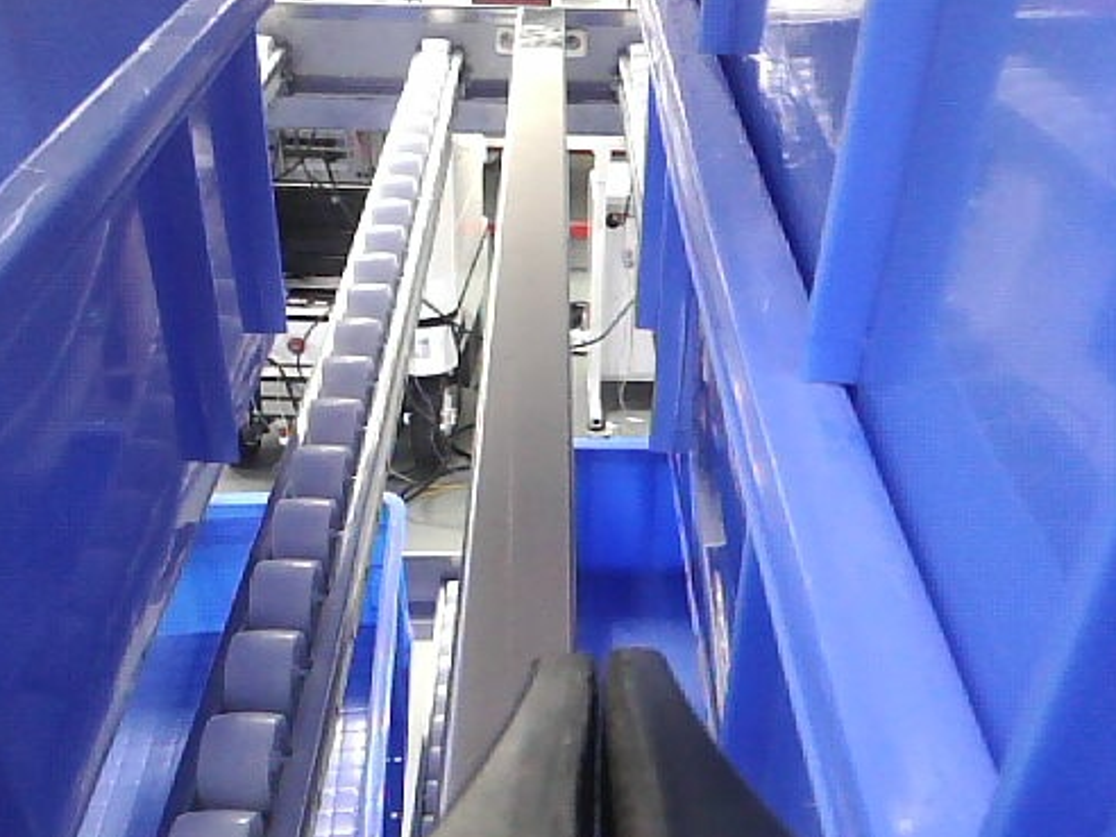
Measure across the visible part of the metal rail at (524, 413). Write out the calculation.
Physical size ≈ 3.9 cm
Edges: (478, 409), (571, 418)
Apparent size = √((571 - 478)² + (418 - 409)²) = 93 px
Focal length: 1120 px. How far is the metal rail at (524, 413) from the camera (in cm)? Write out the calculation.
Distance from the camera = focal length × physical size / apparent size = 1120 × 3.9 / 93 = 47.0 cm
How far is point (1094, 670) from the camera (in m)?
0.114
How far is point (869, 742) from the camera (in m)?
0.143
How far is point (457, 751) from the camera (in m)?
0.312
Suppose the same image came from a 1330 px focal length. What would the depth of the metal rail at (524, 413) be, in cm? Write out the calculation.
Distance from the camera = focal length × physical size / apparent size = 1330 × 3.9 / 93 = 55.8 cm
